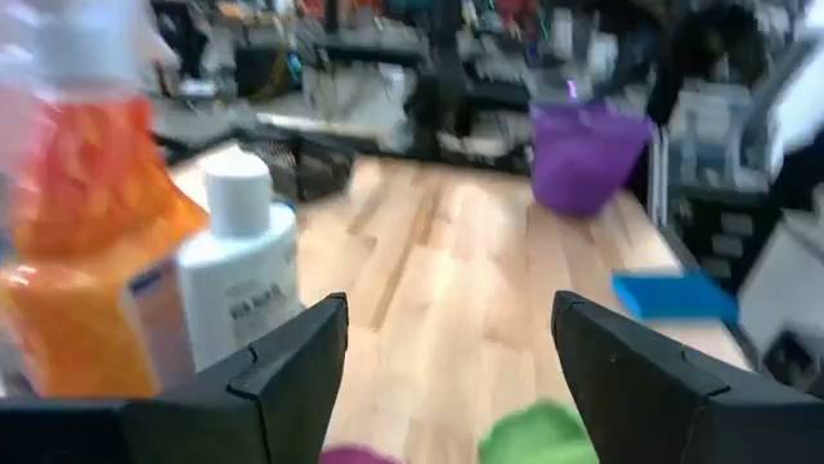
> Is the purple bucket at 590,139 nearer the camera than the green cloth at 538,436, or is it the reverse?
The green cloth sits closer.
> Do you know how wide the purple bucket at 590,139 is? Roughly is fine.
Roughly 5 in.
